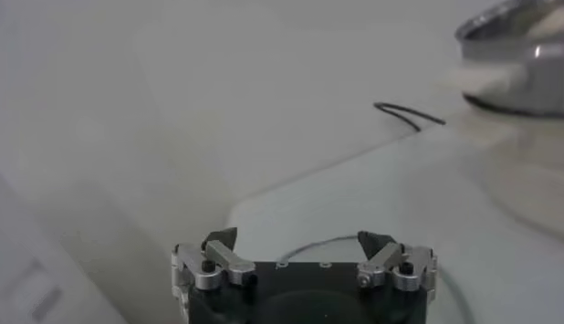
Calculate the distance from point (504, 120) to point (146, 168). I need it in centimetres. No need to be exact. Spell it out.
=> sixty-three centimetres
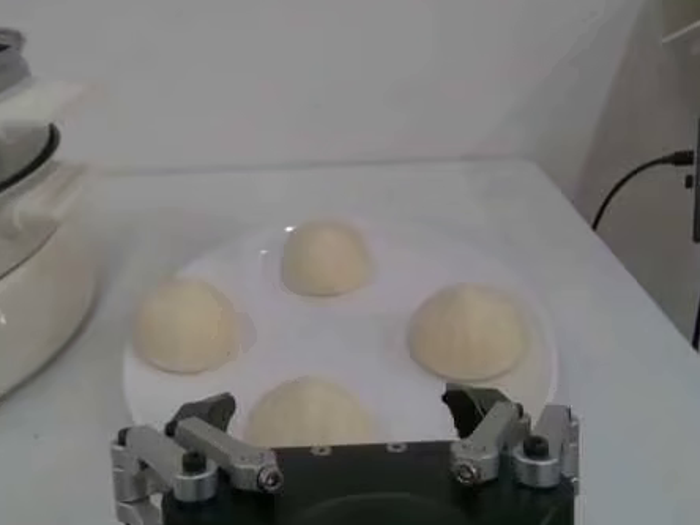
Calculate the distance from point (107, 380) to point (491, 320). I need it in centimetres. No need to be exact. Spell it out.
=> twenty-nine centimetres
